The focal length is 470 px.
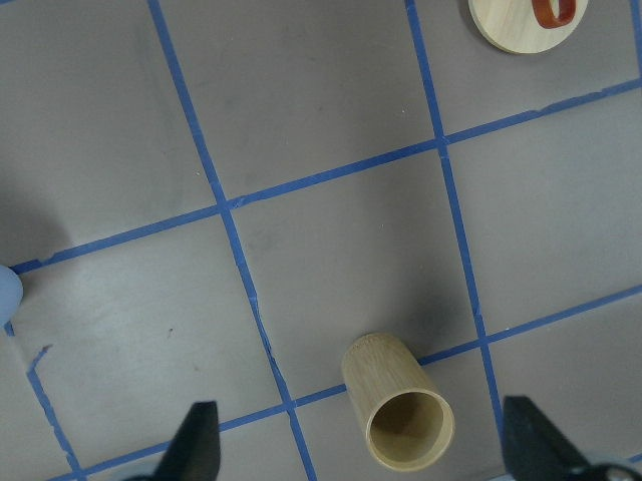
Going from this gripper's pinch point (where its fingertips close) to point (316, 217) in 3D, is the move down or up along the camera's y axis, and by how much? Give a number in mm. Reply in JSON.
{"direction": "up", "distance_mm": 81}

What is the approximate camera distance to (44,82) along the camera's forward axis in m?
0.431

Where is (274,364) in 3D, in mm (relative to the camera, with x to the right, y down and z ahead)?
(-54, 138, 519)

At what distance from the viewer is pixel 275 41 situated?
448 mm

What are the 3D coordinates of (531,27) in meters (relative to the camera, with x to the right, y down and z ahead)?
(0.208, -0.214, 0.466)

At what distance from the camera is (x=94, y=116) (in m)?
0.443

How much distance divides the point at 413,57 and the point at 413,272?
8.82 inches

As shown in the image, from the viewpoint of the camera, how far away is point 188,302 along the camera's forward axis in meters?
0.492

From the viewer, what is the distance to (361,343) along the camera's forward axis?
0.508m

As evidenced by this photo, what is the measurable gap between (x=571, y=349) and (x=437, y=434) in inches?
9.54

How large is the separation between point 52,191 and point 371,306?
34.5cm

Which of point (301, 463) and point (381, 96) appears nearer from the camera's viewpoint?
point (381, 96)

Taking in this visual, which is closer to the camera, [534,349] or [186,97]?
[186,97]

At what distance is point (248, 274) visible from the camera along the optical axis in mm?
494

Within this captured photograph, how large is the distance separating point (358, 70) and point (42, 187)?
329 millimetres

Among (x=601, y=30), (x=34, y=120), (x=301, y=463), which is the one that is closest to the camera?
(x=34, y=120)

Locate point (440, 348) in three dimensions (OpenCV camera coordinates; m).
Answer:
(0.136, 0.125, 0.540)

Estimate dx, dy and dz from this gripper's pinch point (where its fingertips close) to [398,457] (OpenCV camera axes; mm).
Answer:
(57, 140, 265)

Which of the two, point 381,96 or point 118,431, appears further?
point 118,431

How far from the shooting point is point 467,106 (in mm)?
485

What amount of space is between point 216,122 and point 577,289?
17.63 inches

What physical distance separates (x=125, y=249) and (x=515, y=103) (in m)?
0.430

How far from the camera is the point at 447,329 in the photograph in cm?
53.6

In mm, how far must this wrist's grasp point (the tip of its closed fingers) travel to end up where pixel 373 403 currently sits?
259

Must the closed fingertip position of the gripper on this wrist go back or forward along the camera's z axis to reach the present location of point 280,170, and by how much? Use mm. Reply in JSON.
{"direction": "forward", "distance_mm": 315}

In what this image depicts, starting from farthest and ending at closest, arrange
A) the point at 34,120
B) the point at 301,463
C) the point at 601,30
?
the point at 301,463
the point at 601,30
the point at 34,120

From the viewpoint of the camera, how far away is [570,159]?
51.2 centimetres
